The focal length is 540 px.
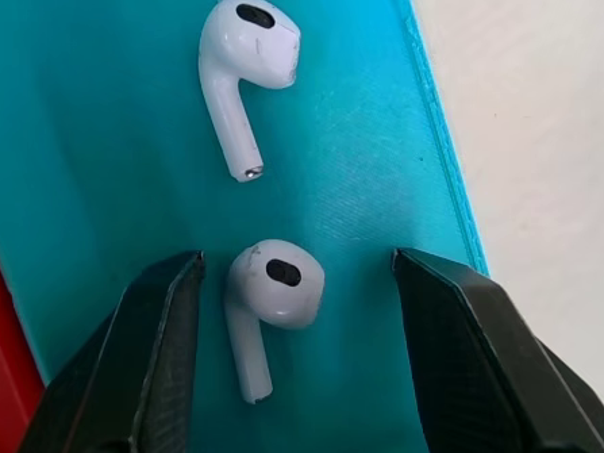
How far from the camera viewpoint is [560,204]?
0.387 feet

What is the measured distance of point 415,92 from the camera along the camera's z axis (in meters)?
0.105

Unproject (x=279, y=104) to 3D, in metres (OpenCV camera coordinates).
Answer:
(-0.004, -0.023, 0.100)

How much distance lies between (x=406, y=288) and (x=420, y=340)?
0.012 m

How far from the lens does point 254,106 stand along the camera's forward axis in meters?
0.100

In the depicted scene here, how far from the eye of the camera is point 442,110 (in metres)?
0.108

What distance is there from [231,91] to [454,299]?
0.170ft

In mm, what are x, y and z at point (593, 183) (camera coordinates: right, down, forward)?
(63, -9, 119)

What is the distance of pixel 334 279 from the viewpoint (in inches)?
4.13

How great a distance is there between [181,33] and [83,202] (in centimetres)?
3.7

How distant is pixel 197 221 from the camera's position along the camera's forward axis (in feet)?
0.331

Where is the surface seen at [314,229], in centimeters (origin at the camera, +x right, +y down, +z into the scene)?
(0.2, 0.0, 10.4)

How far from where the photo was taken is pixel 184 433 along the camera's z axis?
7.6 cm

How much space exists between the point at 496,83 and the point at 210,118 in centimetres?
5.9

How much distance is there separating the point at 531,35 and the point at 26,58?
0.100m

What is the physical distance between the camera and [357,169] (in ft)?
0.341

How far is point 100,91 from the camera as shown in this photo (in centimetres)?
9.7

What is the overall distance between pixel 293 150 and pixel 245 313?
0.105ft
